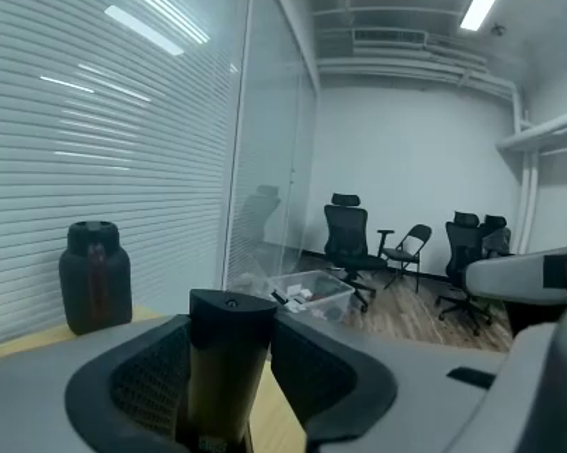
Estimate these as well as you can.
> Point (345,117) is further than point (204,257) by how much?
About 2.04 m
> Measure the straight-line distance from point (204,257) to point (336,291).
About 1.37 m
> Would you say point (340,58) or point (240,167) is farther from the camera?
Point (340,58)
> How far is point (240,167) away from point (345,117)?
About 2.55 m
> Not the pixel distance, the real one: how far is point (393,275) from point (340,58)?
About 3.00 m
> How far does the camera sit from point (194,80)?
About 0.56 m
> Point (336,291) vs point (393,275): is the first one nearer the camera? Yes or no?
Yes
